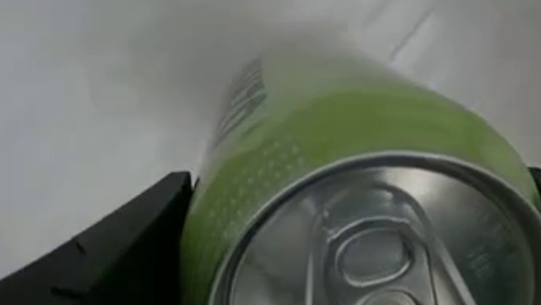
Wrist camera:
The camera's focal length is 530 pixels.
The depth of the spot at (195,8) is 0.186 m.
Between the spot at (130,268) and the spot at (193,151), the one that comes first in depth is the spot at (130,268).
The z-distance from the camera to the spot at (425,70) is 0.203 m.
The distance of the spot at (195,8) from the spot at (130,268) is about 0.131 m.
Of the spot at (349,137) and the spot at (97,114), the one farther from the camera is the spot at (97,114).
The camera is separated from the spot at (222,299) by 0.082 m.
